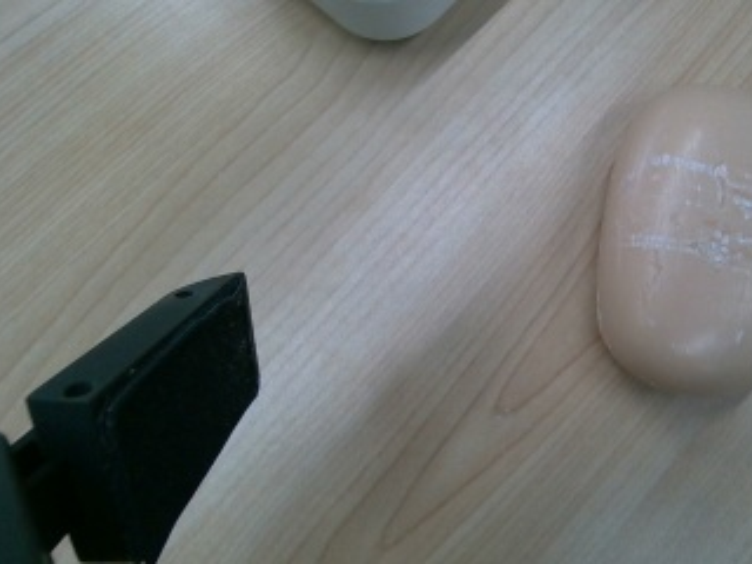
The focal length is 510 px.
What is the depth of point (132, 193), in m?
0.17
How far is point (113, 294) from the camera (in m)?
0.16
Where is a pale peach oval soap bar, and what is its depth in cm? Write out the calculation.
Location: (710, 205)
Edge pixels: (688, 390), (726, 89)
Size in the image = √((726 - 688)² + (390 - 89)²) = 303 px
Physical size ≈ 8.8 cm
Distance from the camera = focal length × physical size / size in the image = 510 × 8.8 / 303 = 14.8 cm
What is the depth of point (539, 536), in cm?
14.6
